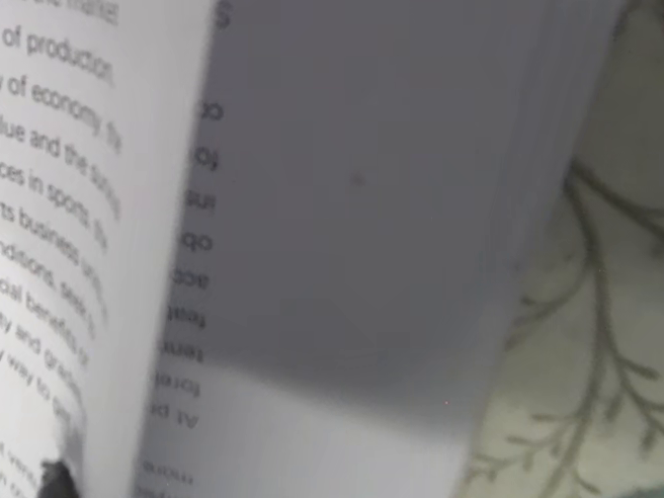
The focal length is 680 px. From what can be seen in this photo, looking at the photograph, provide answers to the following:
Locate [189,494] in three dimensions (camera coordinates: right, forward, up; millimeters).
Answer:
(-25, 125, -40)

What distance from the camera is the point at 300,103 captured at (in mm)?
92

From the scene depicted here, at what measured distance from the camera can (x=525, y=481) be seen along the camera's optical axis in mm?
126

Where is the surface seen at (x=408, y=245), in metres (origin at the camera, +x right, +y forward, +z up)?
(0.009, 0.104, 0.001)

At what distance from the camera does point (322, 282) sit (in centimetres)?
10.6

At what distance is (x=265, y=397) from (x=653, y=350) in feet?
0.169

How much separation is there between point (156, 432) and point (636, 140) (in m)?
0.079

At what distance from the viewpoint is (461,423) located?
11.9 cm

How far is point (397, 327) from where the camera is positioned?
4.34 inches

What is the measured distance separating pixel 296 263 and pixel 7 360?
53 millimetres

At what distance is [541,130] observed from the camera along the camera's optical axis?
0.316 ft

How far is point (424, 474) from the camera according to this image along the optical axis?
0.124 m

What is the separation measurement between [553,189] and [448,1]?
27 mm

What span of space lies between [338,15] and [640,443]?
72 millimetres

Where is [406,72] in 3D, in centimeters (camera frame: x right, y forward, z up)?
(0.9, 9.1, 2.1)

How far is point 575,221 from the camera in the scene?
0.104 meters

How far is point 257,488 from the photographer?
125mm
